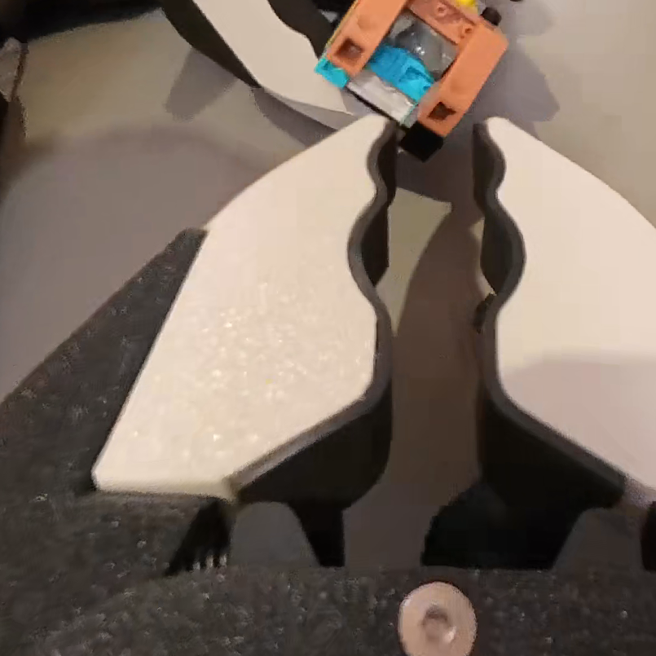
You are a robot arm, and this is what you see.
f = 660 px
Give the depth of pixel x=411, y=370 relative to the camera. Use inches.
I'd estimate 7.3 in.
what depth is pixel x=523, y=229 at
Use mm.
Looks like 93 mm.
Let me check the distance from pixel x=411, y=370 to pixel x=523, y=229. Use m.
~0.097 m
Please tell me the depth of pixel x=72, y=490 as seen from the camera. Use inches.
2.9 in or so.
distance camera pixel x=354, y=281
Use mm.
Depth: 89 mm.
